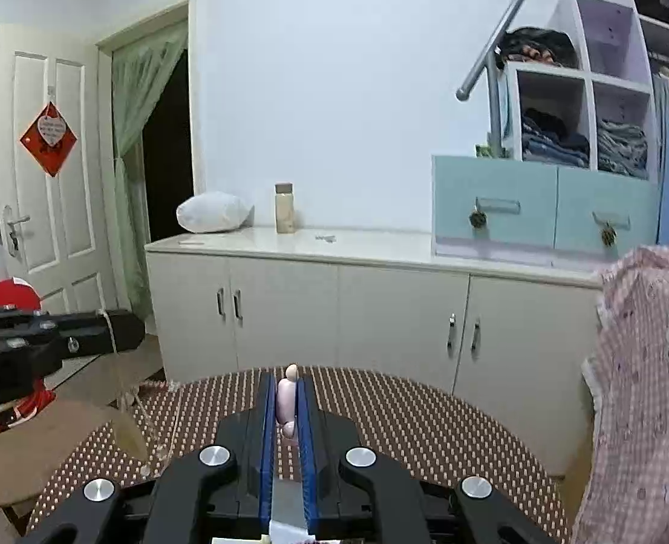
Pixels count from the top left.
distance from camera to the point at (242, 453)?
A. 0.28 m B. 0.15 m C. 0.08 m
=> C
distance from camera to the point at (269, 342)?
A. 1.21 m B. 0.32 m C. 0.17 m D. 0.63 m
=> A
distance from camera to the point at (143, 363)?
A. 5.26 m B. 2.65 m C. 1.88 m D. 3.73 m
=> C
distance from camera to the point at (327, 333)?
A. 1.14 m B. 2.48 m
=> A
